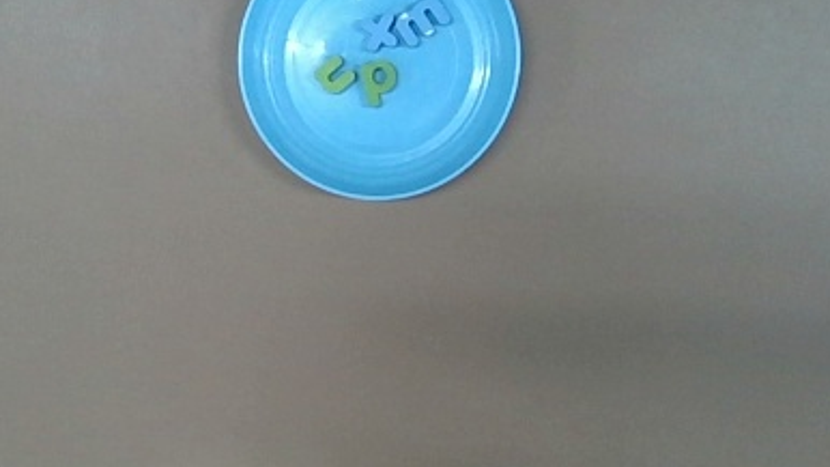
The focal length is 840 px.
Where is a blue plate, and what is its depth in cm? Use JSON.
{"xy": [381, 37], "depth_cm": 60.4}
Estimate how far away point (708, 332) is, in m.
0.628
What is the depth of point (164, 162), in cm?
63.1
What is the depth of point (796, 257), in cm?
61.8
